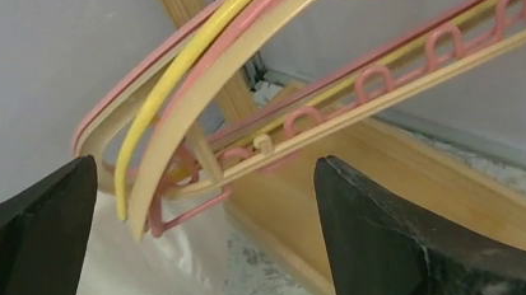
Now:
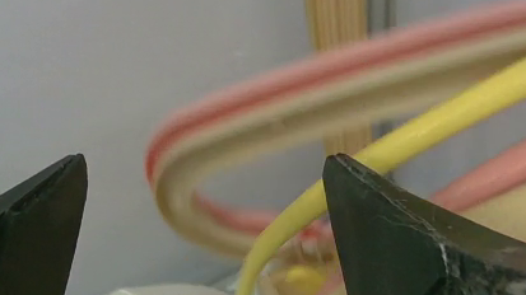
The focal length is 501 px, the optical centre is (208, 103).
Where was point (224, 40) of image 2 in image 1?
[92, 7]
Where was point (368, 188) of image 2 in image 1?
on the gripper
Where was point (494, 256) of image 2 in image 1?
on the gripper
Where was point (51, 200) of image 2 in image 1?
on the gripper
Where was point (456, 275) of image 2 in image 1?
on the gripper
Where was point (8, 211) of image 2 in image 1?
on the gripper
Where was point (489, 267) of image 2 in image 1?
on the gripper
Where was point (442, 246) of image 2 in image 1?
on the gripper
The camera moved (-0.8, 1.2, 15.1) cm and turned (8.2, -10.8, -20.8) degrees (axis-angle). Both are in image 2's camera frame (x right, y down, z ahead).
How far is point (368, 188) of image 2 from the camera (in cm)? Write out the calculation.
Same point in image 1: it moves with the camera, so can't triangulate
Depth by eye ≈ 11.5 cm
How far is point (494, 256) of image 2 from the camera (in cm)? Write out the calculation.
Same point in image 1: it moves with the camera, so can't triangulate
Depth by eye ≈ 7.6 cm
